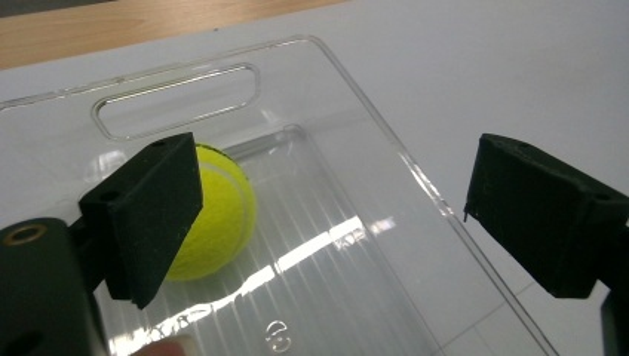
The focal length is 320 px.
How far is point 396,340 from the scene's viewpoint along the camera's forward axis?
174 mm

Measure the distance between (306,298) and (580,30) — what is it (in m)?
0.436

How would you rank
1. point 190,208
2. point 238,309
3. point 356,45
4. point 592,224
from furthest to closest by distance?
point 356,45, point 238,309, point 190,208, point 592,224

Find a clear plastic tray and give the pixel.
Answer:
[386,245]

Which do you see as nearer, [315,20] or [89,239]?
[89,239]

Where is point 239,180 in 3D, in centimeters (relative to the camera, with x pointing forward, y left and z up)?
(15.3, 3.6, -0.1)

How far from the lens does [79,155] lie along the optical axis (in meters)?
0.205

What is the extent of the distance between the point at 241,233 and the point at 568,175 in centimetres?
12.4

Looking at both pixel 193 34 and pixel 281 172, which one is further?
pixel 193 34

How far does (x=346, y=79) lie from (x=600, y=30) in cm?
33.6

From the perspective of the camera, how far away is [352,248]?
0.646ft

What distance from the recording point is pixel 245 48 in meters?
0.278

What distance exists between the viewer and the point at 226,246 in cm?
14.6

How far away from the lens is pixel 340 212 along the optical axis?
20.8 cm

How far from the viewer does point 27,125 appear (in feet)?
0.682

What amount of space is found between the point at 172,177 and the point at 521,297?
21.4 centimetres

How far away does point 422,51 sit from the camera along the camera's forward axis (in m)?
0.310

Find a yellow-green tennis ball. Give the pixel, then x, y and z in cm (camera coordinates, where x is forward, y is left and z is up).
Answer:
(215,223), at (14.0, 4.3, -2.0)

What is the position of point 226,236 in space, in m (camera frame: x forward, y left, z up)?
(0.144, 0.040, -0.026)
